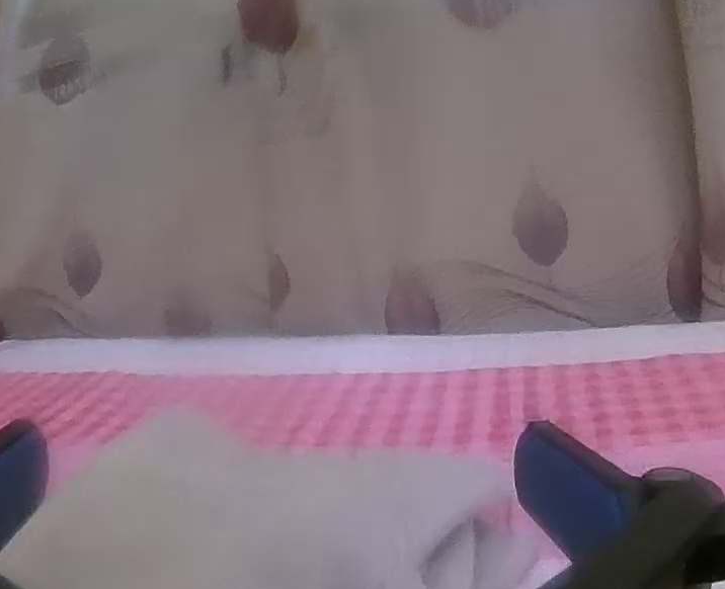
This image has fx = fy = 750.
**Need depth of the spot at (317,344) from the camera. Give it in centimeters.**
Close to 77.6 cm.

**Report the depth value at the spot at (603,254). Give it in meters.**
It's 0.715 m away.

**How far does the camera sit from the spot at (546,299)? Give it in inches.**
29.2 in or so.

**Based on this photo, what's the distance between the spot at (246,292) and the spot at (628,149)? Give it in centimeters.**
~42.3 cm

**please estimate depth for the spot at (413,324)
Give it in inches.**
30.8 in or so.

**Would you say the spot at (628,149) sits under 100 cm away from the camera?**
Yep.

